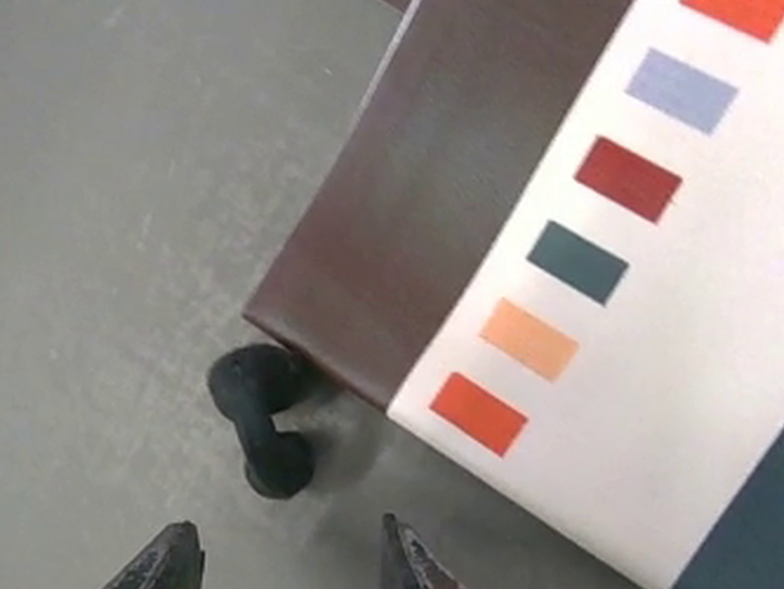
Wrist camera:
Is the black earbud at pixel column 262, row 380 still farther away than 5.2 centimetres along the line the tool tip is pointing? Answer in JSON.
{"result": false}
